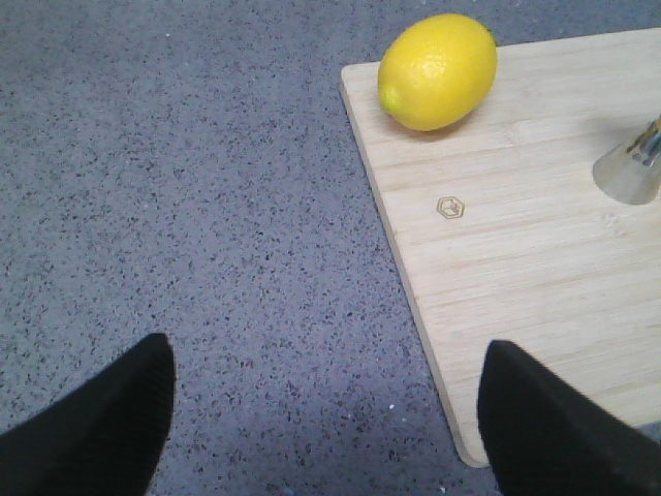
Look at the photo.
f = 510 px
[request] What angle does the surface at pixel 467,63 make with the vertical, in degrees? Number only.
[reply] 51
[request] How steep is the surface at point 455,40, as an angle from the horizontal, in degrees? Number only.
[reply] 15
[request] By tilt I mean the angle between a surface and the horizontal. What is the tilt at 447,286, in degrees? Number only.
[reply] 0
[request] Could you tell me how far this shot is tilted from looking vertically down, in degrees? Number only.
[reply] 30
